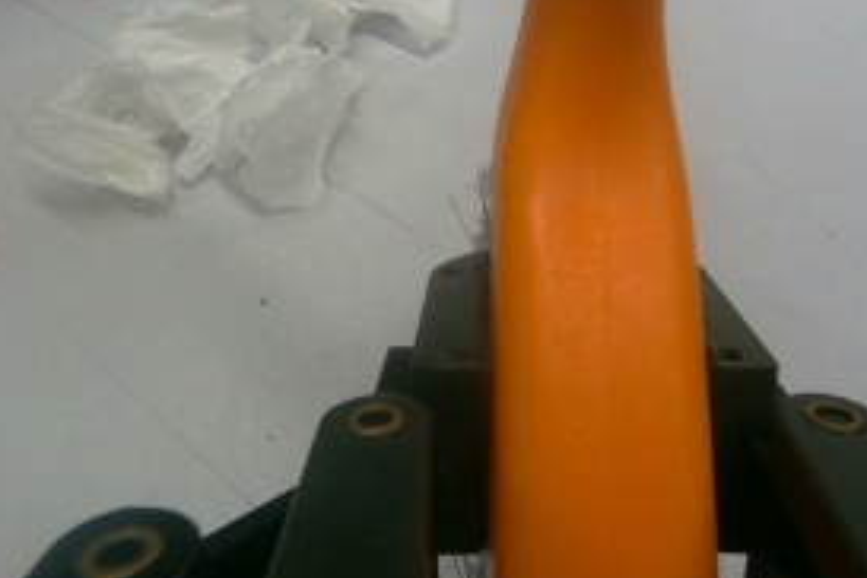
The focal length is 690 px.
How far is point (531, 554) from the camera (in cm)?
6.8
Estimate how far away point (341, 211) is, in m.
0.233
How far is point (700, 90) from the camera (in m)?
0.251
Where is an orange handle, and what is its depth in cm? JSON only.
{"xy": [601, 443], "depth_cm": 7.1}
